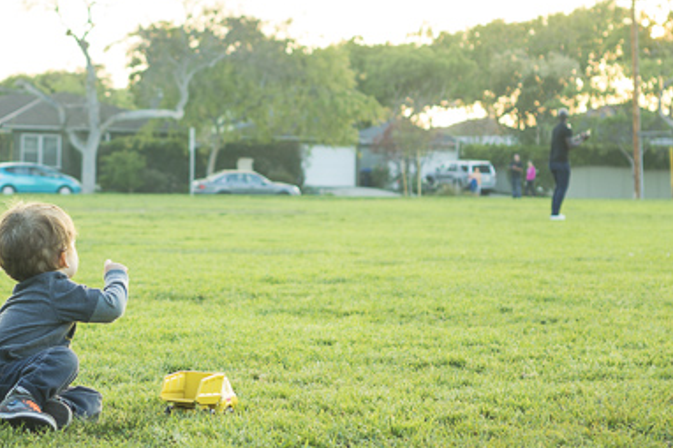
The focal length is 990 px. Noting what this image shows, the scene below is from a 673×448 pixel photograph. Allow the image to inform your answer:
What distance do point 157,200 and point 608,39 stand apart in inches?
1484

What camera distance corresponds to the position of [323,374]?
441cm

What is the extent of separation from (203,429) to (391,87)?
61.4 m

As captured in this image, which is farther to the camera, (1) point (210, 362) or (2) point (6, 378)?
(1) point (210, 362)

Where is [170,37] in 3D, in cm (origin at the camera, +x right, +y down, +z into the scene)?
(-717, -805, 4198)

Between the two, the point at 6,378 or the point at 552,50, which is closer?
the point at 6,378

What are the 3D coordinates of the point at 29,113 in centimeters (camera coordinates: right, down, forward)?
(-1691, -602, 5271)

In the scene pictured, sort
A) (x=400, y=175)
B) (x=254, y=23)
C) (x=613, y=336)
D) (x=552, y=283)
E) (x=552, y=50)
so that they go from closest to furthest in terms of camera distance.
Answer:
(x=613, y=336)
(x=552, y=283)
(x=254, y=23)
(x=400, y=175)
(x=552, y=50)

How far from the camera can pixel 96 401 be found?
3.61 meters

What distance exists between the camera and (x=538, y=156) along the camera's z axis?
5128cm

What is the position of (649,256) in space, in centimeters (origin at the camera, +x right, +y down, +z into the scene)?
(309, 30, 1051)

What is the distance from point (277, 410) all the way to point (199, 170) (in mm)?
45321

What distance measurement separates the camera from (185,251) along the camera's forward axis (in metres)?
10.9

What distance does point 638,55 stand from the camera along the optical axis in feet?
156

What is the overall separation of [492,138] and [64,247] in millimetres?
62092

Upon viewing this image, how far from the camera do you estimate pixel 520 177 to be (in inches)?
1646

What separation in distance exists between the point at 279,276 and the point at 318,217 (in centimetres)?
1084

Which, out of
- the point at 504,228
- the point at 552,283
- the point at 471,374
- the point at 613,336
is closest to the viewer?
the point at 471,374

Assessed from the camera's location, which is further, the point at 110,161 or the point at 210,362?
the point at 110,161

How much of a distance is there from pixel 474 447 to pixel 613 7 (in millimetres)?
64464

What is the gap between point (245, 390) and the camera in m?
4.10

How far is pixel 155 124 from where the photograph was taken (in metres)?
47.3

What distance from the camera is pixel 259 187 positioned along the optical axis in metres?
42.9
